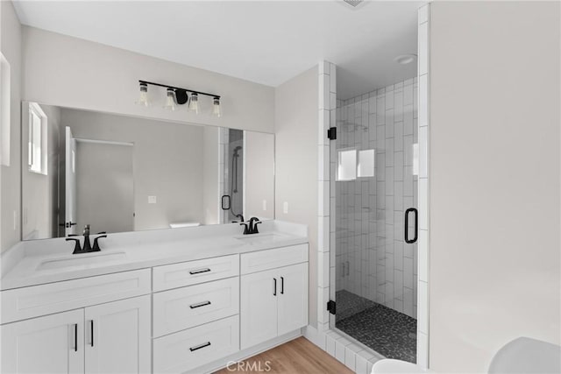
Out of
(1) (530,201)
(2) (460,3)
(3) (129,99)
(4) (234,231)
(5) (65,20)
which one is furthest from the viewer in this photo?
(4) (234,231)

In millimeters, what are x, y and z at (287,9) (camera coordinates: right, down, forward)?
(39, -1065, 1659)

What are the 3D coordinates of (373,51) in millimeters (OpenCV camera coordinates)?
(722, -1050, 2143)

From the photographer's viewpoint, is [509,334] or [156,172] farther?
[156,172]

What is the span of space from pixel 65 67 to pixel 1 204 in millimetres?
1026

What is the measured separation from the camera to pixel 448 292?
151cm

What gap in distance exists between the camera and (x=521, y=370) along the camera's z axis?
106cm

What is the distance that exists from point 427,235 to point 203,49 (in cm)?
203

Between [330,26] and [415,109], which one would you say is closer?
[330,26]

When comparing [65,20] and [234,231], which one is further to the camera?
[234,231]

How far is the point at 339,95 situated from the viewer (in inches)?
118

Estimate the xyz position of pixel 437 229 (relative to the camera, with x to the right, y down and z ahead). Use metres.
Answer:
(0.89, 0.24, 1.57)

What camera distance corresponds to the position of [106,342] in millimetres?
1549

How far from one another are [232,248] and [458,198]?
1.48m

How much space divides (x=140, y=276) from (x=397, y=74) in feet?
8.66

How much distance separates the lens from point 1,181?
4.63ft

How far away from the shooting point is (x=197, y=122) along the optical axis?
2469 mm

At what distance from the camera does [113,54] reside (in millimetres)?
2061

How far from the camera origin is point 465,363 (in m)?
1.42

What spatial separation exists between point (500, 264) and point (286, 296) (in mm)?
1510

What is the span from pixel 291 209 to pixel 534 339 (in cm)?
183

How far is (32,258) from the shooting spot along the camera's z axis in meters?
1.73

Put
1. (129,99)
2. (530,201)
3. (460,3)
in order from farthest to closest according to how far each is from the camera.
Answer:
(129,99) > (460,3) > (530,201)
